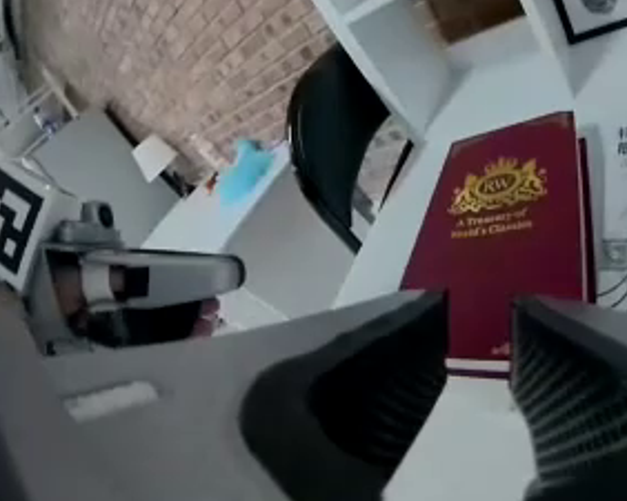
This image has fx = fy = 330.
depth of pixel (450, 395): 27.8 cm
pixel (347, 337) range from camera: 8.6 cm
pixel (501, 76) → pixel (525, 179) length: 34.0 cm
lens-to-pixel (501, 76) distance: 47.4 cm
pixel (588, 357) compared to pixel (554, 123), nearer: Pixel (588, 357)
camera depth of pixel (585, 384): 6.5 cm
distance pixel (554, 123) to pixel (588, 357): 31.5 cm
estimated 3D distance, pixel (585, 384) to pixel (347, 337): 5.8 cm
